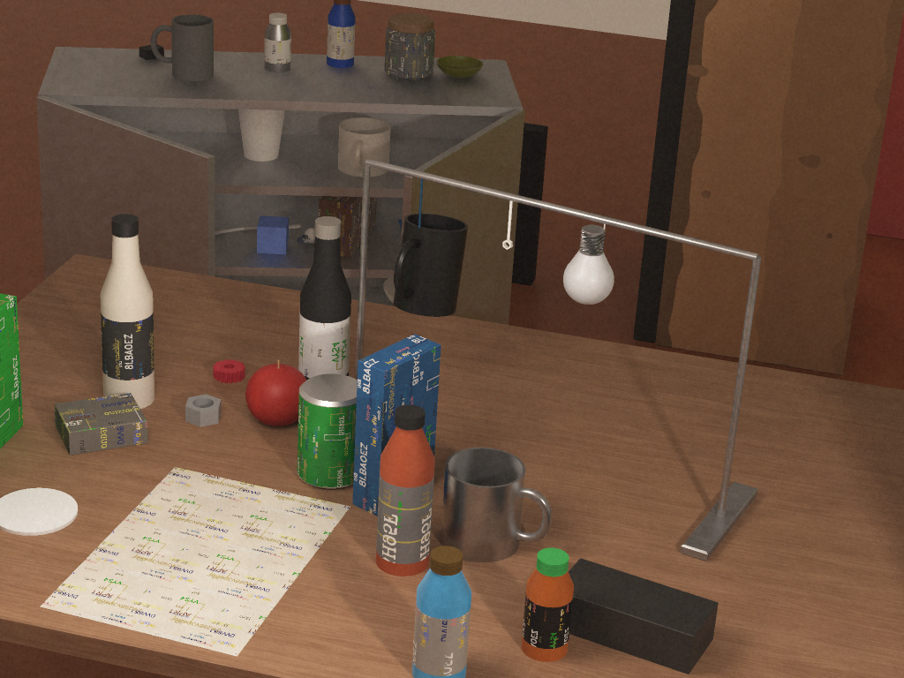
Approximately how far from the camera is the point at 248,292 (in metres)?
2.470

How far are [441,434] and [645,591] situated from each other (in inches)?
16.87

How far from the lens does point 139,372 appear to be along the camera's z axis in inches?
84.20

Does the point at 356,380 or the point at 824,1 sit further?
the point at 824,1

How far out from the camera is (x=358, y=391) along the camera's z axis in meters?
1.929

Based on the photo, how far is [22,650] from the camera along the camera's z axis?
290.8cm

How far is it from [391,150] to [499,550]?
1.494 metres

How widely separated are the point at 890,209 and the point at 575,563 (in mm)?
2974

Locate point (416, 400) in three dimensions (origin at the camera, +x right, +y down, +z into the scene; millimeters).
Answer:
(-38, 66, 1957)

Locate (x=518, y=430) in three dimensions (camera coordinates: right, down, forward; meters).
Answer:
(0.079, 0.108, 2.165)

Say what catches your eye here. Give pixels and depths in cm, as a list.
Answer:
- coaster [36, 511]: 193.5 cm
- bottle [548, 607]: 172.5 cm

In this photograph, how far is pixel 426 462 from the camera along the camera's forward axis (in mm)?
1826

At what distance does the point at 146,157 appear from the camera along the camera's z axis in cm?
285.5

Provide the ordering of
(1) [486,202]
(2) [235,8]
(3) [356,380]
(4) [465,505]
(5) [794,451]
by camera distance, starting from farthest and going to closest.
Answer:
(2) [235,8] > (1) [486,202] > (5) [794,451] > (3) [356,380] > (4) [465,505]

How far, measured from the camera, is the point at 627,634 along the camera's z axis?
5.782ft

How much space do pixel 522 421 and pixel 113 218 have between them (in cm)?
53.5

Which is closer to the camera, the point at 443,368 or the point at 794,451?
the point at 794,451

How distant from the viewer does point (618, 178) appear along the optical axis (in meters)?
4.970
